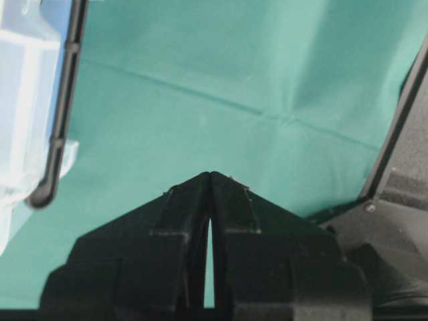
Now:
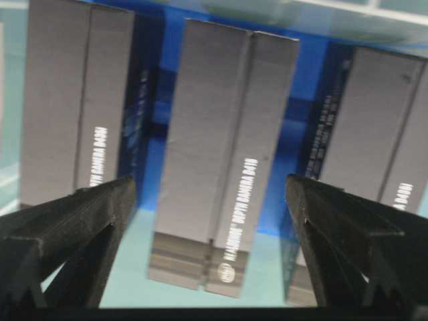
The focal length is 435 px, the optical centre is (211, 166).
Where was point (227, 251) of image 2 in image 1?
out of view
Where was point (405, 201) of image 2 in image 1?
out of view
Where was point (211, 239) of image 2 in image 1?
out of view
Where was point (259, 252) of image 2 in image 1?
out of view
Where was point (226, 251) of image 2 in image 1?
out of view
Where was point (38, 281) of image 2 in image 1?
on the gripper
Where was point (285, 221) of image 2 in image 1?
out of view
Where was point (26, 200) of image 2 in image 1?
out of view
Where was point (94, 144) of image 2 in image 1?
out of view
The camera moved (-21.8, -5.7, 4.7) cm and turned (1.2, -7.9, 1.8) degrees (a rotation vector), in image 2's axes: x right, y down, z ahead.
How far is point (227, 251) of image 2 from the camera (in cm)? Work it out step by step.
In image 1: out of view, so can't triangulate
Estimated depth ≈ 23.9 cm
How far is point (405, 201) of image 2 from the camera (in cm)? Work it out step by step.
In image 1: out of view, so can't triangulate
Estimated depth ≈ 21.5 cm
